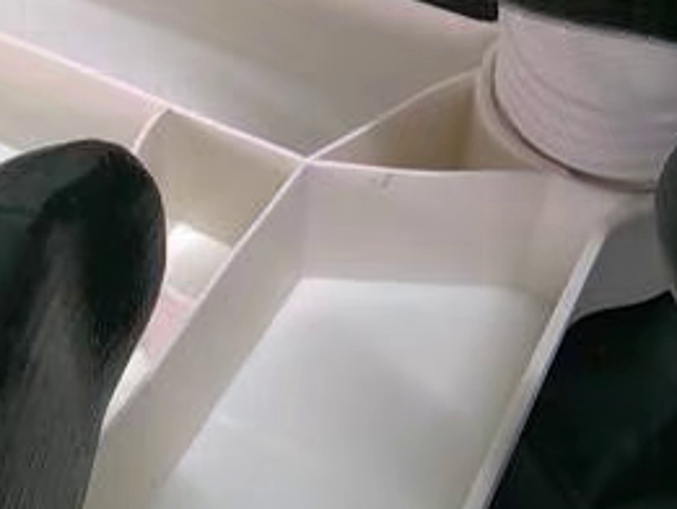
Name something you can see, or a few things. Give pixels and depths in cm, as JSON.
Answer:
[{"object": "corner socket", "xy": [450, 131], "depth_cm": 19.7}]

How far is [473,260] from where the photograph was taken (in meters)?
0.19

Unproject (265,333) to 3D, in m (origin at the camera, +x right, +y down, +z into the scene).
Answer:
(-0.013, 0.013, 0.186)

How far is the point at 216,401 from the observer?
17.8cm

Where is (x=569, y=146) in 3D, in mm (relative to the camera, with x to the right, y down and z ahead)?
(37, -18, 171)

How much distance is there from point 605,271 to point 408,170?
0.125 feet

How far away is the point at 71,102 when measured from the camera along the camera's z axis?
0.20 meters

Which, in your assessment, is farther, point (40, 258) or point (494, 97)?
point (494, 97)

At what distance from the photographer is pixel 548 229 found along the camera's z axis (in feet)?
0.59

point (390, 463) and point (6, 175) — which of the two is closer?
point (6, 175)

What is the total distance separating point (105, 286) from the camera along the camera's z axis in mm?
88

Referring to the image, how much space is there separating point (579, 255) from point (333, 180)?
0.04 meters

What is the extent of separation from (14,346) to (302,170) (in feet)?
0.38

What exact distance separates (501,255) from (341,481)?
4.7 cm

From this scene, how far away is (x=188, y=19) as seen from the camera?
0.766 ft

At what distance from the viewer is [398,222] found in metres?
0.18

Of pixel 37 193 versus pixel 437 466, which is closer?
pixel 37 193

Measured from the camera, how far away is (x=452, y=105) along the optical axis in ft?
0.64
